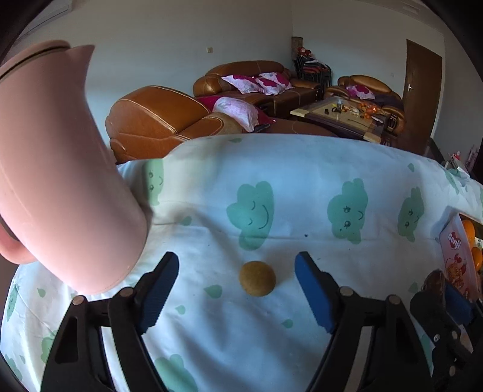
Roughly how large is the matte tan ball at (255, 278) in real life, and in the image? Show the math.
True size ≈ 2.7 cm
Opposite edges: (238, 278), (276, 278)
Size in pixels = 276 − 238 = 38 px
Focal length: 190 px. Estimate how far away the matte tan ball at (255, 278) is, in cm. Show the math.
Depth = focal length × true size ÷ size in pixels = 190 × 2.7 ÷ 38 = 13.5 cm
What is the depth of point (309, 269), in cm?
9.0
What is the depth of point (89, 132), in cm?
10.2
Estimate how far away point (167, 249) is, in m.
0.163
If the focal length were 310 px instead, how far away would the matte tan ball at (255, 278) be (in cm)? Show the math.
Depth = focal length × true size ÷ size in pixels = 310 × 2.7 ÷ 38 = 22.0 cm
